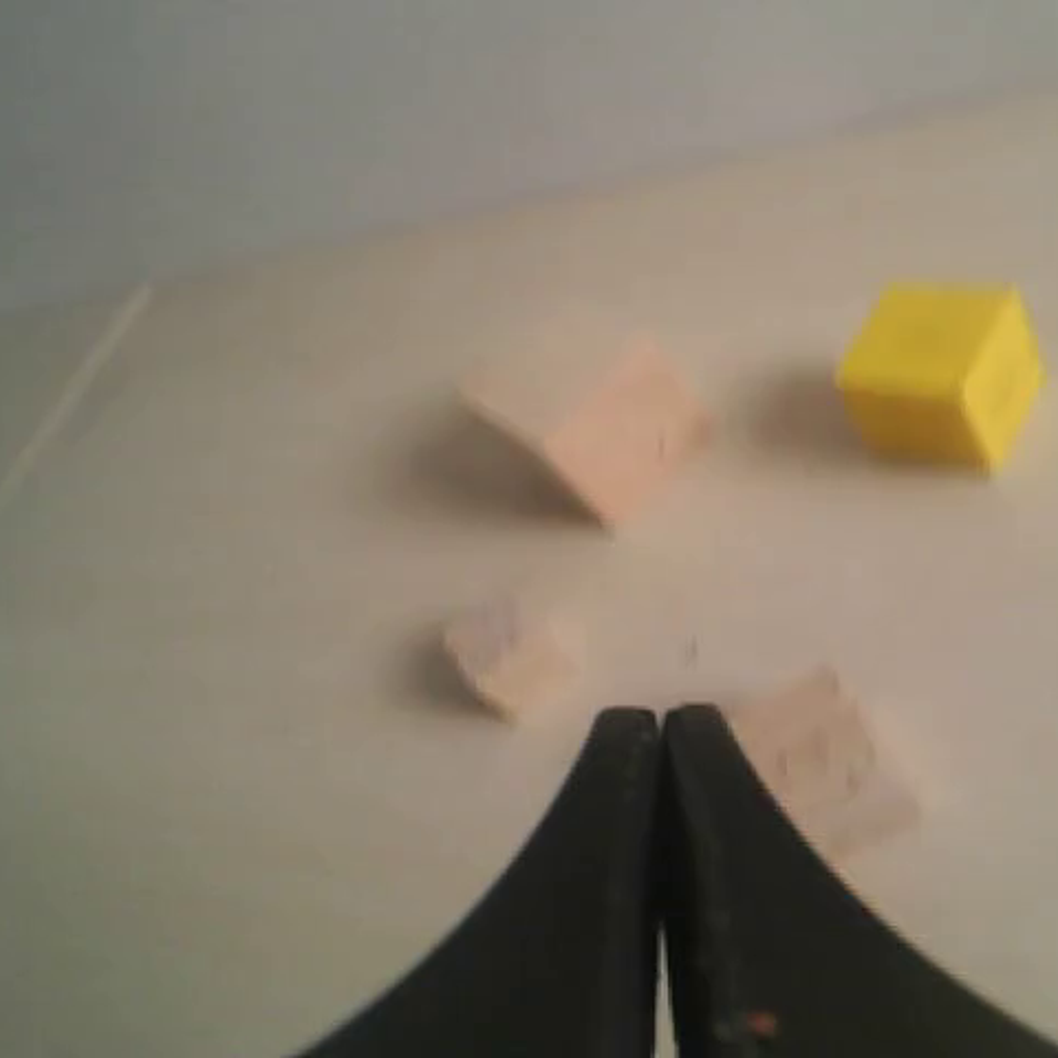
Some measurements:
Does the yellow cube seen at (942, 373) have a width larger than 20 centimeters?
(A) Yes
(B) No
(B) No
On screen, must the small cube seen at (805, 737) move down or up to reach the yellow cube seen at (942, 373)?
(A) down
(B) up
(B) up
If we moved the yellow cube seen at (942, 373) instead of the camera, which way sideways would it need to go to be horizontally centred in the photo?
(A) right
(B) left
(B) left
